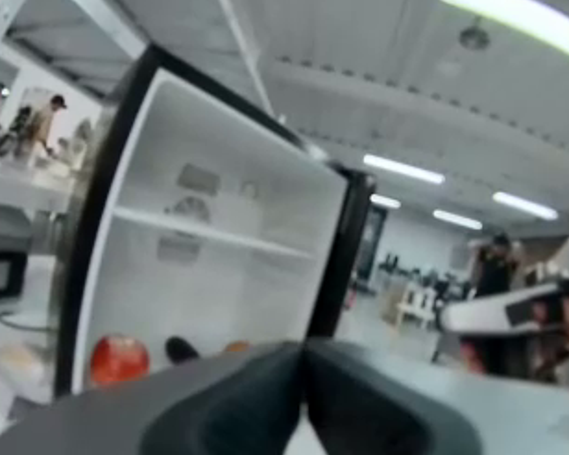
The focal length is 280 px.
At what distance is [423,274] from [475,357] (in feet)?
17.709

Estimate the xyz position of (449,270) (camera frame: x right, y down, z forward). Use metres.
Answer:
(3.180, 0.887, 4.873)

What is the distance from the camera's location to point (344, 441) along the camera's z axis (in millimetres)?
85

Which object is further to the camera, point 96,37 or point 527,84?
point 527,84

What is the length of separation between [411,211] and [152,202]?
525.1cm

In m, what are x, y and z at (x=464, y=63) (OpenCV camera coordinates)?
(1.573, -1.417, 1.914)

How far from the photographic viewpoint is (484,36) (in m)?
1.184

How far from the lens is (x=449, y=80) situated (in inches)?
86.83

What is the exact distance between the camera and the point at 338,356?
0.096m

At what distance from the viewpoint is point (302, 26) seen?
7.065 feet

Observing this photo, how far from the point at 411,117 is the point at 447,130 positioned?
518 millimetres

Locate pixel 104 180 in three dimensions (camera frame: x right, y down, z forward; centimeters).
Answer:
(-18.1, -4.4, 25.1)

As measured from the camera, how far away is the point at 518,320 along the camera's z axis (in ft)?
0.557

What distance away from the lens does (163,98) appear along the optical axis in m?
0.316

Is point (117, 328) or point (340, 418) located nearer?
point (340, 418)

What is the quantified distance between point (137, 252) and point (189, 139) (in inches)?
8.90

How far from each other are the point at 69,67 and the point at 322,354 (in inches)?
50.98

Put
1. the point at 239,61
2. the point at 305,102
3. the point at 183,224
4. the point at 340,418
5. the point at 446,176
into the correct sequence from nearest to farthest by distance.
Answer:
the point at 340,418 → the point at 183,224 → the point at 239,61 → the point at 305,102 → the point at 446,176

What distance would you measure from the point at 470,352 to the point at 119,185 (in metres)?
0.369

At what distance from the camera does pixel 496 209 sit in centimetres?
451.3

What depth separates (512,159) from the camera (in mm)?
3102

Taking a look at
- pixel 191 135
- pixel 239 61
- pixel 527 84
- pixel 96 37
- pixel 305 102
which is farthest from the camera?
pixel 305 102

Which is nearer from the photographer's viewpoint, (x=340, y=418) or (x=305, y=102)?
(x=340, y=418)
